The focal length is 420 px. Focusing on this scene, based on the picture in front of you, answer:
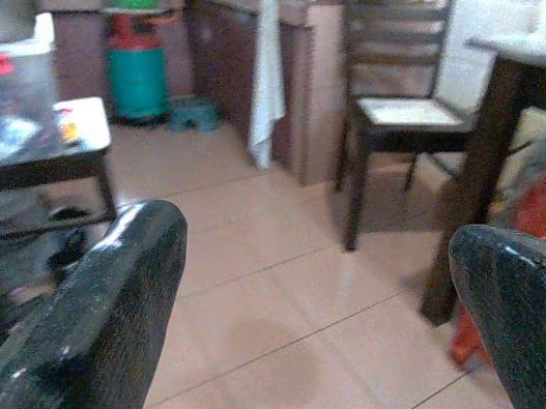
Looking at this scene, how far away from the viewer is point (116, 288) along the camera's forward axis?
6.6cm

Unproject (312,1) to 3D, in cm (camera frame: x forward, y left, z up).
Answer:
(135.2, -12.8, 65.6)

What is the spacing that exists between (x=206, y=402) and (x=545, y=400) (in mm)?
946

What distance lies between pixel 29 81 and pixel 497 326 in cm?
97.8

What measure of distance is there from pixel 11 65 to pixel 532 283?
979 millimetres

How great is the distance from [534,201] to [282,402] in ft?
2.19

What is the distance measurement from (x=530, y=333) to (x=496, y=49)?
826 mm

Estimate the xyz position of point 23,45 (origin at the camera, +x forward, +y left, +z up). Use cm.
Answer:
(85.2, 49.1, 31.5)

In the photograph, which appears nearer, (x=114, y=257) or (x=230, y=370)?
(x=114, y=257)

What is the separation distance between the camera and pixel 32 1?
0.89 metres

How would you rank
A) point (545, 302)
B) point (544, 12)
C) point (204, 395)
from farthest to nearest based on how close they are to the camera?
point (544, 12)
point (204, 395)
point (545, 302)

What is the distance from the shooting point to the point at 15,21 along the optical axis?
86.8 centimetres

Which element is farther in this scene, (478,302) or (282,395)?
(282,395)

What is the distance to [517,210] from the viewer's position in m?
0.86

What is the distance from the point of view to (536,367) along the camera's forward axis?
0.228ft

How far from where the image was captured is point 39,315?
0.06 meters

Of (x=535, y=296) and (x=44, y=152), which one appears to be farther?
(x=44, y=152)

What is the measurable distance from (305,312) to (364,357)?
19.7cm

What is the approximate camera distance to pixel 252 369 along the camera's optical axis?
973 mm

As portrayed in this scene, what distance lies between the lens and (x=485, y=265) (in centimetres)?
8.6

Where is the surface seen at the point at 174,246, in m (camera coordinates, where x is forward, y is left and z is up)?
(0.094, 0.021, -0.009)

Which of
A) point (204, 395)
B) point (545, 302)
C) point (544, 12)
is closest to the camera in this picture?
point (545, 302)

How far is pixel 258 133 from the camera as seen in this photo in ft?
5.59
